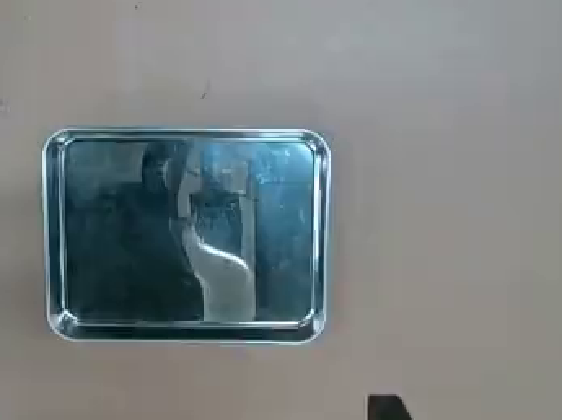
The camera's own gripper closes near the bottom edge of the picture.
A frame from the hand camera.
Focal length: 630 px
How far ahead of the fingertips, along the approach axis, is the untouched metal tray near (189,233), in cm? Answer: 44.0 cm
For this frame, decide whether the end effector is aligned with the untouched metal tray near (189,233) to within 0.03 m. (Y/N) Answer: N
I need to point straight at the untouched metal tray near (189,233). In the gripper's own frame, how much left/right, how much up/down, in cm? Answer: 2.4 cm to the left / 4.7 cm down
